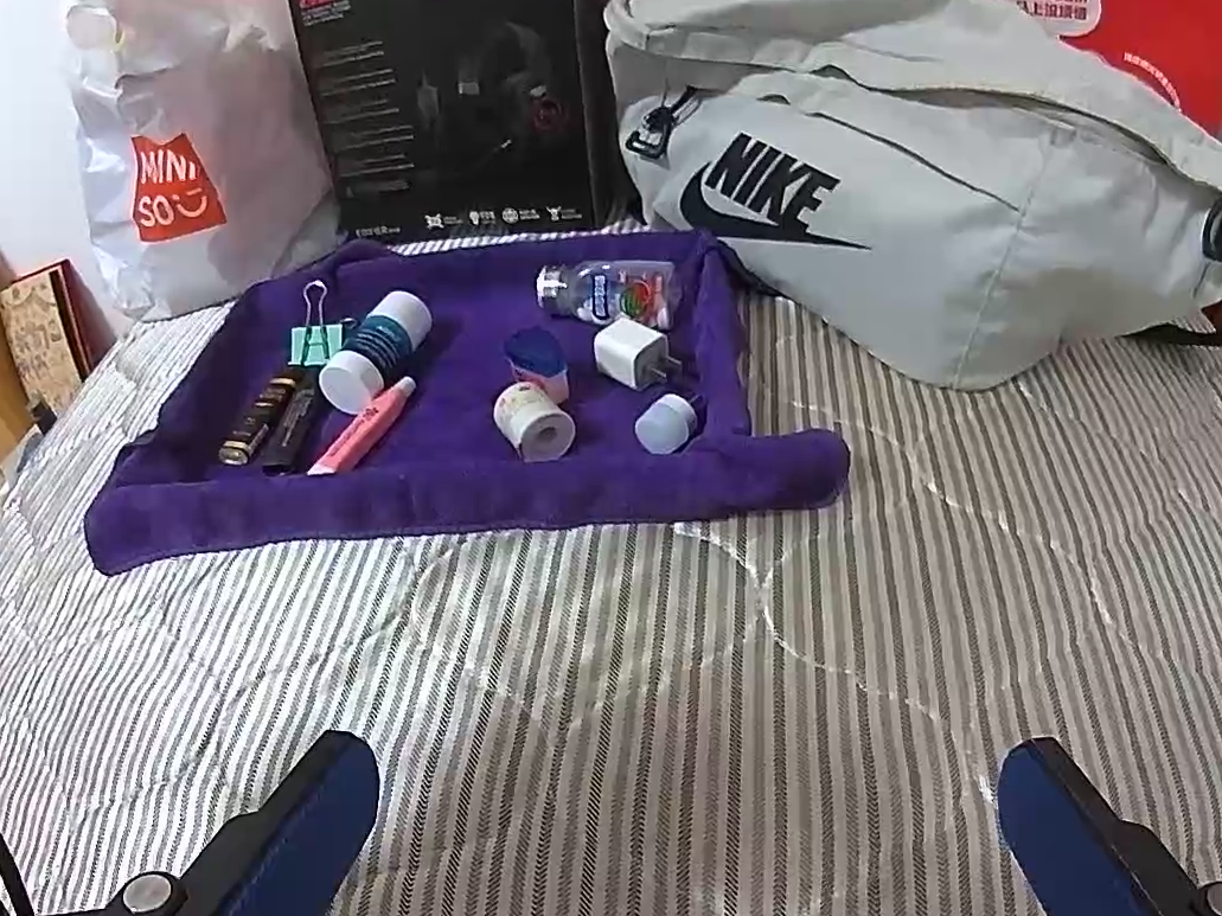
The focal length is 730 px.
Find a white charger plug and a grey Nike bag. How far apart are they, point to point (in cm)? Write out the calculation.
White charger plug: pixel (627, 350), depth ≈ 36.2 cm
Grey Nike bag: pixel (925, 199), depth ≈ 31.3 cm
Offset in the image plane ≈ 16.0 cm
Depth offset = 36.2 - 31.3 = 4.9 cm
Total distance = √(offset in the image plane² + depth offset²) = √(16.0² + 4.9²) = 16.7 cm
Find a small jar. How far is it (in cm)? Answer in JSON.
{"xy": [536, 421], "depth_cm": 32.8}
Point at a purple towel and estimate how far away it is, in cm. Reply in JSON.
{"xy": [390, 501], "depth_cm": 30.7}
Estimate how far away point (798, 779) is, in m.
0.245
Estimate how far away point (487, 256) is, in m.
0.430
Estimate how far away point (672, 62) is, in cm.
39.2
